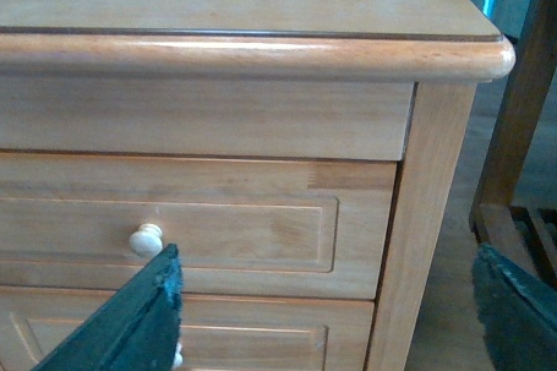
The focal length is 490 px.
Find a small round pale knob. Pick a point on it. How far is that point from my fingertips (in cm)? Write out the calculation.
Where the fingertips would meet: pixel (317, 256), depth: about 10.0 cm
Small round pale knob: pixel (146, 241), depth: about 37.1 cm
Forward = object depth - fingertip depth = 37.1 - 10.0 = 27.1 cm
Right of the fingertips: about -10.9 cm
Down from the fingertips: about 5.0 cm
Straight-line distance = sqrt(forward^2 + right^2 + down^2) = sqrt(27.1^2 + (-10.9)^2 + 5.0^2) = 29.6 cm
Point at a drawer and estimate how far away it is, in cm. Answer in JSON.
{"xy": [15, 219], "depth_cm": 38.8}
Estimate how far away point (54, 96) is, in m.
0.32
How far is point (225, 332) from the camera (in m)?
0.46
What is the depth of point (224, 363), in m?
0.49
